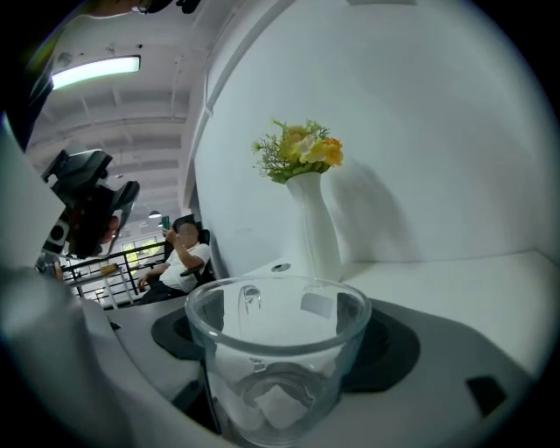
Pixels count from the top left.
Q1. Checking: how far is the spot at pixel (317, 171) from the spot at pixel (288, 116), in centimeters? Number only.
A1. 33.2

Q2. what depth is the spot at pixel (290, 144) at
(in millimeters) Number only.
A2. 229

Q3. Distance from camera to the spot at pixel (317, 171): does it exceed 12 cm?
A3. yes

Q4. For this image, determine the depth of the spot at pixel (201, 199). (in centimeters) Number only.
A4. 159.2

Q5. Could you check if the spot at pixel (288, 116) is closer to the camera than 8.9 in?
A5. no

